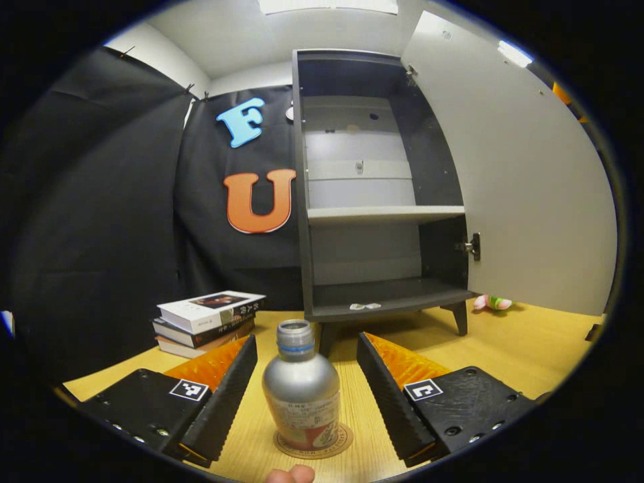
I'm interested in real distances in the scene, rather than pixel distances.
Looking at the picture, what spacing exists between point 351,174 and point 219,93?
1.058m

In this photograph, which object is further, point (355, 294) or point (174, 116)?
point (174, 116)

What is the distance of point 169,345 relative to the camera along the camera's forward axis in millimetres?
351

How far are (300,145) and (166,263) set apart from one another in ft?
2.361

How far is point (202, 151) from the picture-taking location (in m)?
0.801

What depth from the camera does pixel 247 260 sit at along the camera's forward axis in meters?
0.792

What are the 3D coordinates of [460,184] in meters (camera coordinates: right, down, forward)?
(0.306, -0.143, 0.386)

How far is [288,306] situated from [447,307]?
0.584 m

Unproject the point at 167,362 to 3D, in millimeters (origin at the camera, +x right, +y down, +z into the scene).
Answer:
(-340, 307, 308)

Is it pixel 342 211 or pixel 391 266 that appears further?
pixel 391 266

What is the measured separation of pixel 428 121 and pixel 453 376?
61.7cm

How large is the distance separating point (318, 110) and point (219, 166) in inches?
19.97

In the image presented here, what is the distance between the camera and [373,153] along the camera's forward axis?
639mm

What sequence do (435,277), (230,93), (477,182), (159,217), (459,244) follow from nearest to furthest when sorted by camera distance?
(477,182)
(459,244)
(435,277)
(159,217)
(230,93)

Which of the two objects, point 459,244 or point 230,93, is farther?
point 230,93

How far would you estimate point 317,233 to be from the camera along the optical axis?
0.619 meters

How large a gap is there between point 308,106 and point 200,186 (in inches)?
22.67

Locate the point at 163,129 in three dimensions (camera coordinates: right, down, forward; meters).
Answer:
(-0.723, -0.597, 0.651)

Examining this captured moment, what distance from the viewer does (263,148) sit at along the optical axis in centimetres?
84.0

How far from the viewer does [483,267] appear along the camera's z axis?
0.334 m

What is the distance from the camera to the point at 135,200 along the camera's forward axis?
22.04 inches

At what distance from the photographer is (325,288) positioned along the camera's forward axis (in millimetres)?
585

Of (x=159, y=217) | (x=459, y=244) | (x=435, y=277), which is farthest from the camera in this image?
(x=159, y=217)
